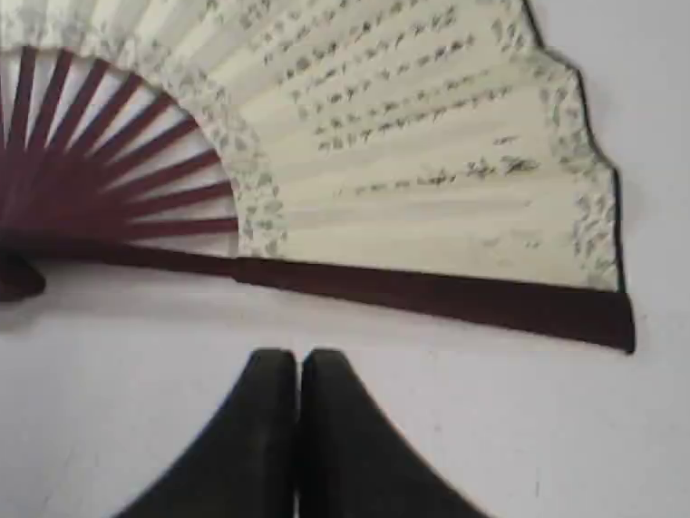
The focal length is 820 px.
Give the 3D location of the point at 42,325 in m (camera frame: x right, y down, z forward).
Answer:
(-0.141, 0.031, 0.382)

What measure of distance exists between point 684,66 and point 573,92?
0.236ft

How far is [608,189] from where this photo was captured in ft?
1.401

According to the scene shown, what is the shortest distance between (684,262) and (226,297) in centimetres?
23.0

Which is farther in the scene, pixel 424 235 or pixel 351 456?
pixel 424 235

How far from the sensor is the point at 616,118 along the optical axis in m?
0.450

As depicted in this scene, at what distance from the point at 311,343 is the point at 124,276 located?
9.5 centimetres

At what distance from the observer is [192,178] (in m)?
0.404

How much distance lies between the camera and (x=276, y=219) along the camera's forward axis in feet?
1.339

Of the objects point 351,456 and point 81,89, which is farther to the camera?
point 81,89

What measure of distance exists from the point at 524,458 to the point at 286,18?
25.0cm

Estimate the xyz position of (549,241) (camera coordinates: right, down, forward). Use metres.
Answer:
(0.102, -0.009, 0.420)

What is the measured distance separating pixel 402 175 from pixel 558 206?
0.263 ft

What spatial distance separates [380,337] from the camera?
399 mm

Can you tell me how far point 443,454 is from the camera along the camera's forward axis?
38.7cm

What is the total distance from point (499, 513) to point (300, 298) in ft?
0.429

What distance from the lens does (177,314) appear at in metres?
0.391

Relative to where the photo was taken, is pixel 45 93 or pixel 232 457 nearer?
pixel 232 457

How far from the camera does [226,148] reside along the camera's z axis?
1.354 feet

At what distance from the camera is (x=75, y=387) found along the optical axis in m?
0.377

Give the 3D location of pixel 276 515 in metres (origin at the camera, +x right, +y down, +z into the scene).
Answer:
(-0.006, 0.023, 0.077)
